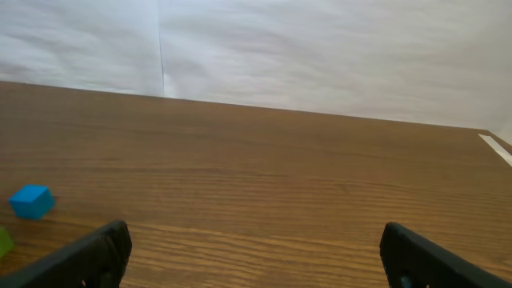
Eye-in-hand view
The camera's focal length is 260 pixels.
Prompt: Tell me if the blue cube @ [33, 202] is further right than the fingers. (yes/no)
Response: No

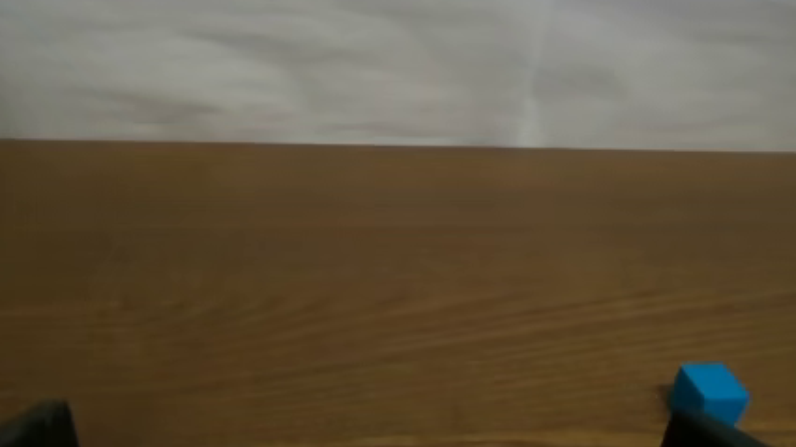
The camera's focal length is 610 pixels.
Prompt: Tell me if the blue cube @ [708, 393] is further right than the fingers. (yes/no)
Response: Yes

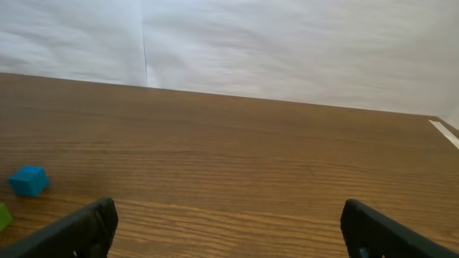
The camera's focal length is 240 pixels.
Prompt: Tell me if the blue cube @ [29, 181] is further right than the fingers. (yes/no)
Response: No

